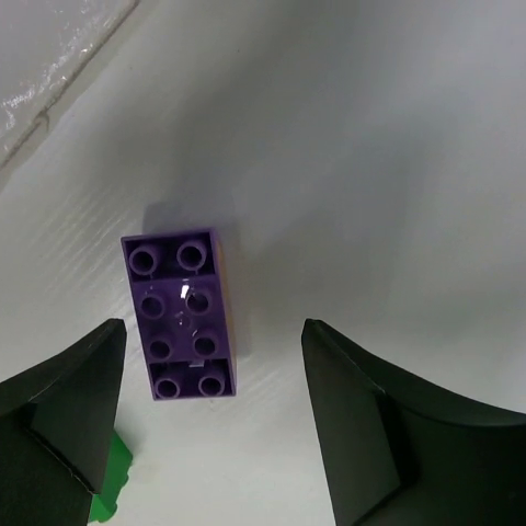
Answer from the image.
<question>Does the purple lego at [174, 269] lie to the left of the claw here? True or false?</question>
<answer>true</answer>
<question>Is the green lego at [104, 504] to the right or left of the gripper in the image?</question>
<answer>left</answer>
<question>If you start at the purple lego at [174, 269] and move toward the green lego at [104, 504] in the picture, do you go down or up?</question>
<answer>down</answer>
